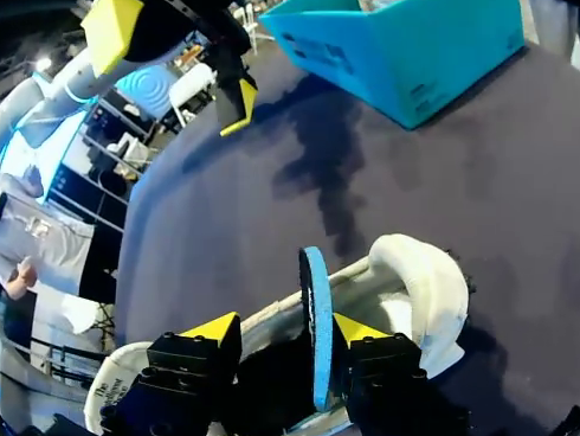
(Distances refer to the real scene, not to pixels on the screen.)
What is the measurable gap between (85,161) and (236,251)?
4233 millimetres

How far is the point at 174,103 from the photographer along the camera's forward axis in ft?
4.862

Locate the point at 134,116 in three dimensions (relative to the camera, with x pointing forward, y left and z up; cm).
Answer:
(385.3, 299.5, 198.3)

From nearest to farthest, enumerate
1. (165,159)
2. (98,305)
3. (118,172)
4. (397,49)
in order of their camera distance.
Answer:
(397,49) < (165,159) < (98,305) < (118,172)

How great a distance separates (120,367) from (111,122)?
5148 millimetres

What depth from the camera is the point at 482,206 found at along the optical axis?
0.166 m

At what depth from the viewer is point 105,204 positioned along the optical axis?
7.988 ft

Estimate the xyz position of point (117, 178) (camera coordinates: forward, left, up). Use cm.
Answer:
(291.4, 245.3, 58.3)

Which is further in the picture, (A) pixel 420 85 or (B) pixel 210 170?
(B) pixel 210 170

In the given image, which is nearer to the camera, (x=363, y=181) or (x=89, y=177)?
(x=363, y=181)

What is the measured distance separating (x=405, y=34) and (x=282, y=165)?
8.87 inches

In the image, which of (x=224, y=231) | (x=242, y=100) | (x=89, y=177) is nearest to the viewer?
(x=242, y=100)

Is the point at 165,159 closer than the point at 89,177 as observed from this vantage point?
Yes

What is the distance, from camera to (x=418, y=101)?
0.695 ft

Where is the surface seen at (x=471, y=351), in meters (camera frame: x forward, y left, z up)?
(0.125, -0.132, -0.095)

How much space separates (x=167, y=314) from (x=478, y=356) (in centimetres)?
38.6

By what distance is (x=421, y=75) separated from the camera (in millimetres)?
190

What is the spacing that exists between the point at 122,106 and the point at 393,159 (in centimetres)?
518.7

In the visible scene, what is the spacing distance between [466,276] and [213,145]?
497 mm

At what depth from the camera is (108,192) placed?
2.560m

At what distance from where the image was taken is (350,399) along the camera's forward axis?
0.214 ft

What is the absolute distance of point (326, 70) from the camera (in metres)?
0.338

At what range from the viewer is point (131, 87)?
2257mm
